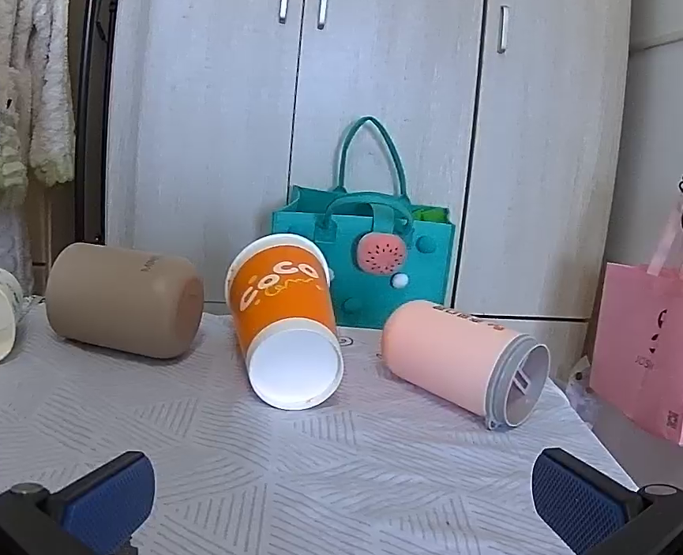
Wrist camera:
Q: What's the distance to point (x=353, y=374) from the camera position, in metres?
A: 0.423
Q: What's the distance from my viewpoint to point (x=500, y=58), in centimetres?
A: 110.5
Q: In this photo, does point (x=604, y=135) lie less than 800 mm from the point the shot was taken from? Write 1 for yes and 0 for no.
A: 0
